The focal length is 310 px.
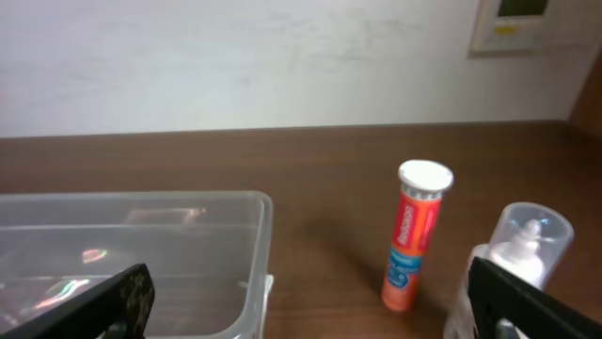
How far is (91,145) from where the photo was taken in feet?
1.91

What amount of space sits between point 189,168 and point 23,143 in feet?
1.24

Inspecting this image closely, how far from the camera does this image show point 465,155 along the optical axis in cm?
50.7

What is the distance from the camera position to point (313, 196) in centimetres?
42.0

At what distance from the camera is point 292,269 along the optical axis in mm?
313

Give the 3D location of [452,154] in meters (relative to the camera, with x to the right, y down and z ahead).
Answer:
(0.260, -0.023, 0.511)

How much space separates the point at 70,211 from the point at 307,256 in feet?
0.73

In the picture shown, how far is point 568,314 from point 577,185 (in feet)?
1.63

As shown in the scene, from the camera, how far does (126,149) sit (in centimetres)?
56.2

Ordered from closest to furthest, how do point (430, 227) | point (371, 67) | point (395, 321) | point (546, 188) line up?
point (430, 227), point (395, 321), point (546, 188), point (371, 67)

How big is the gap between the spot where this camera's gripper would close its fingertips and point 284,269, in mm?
229

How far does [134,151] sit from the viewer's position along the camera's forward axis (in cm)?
55.3

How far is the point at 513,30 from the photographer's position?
53.4 cm

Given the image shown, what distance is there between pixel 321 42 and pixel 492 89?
351mm

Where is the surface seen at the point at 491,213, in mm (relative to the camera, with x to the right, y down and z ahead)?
(242, 56, 379)

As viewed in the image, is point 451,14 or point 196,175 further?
point 451,14

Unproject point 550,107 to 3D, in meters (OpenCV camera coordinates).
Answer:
(0.514, -0.123, 0.615)

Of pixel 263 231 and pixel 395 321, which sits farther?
pixel 395 321

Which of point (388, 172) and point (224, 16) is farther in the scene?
point (224, 16)

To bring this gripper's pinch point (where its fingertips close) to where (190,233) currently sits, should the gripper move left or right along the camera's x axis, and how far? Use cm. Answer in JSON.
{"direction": "left", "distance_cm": 9.7}

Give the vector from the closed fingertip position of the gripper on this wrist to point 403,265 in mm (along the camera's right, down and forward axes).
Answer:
(83, 41, 143)

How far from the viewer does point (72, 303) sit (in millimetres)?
65

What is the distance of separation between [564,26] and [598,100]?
154 millimetres

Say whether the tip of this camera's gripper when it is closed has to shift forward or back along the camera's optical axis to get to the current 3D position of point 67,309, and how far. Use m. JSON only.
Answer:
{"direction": "back", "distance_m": 0.031}

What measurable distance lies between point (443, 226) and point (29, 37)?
28.47 inches

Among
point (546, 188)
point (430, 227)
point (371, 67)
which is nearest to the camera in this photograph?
point (430, 227)

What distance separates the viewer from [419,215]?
0.21 m
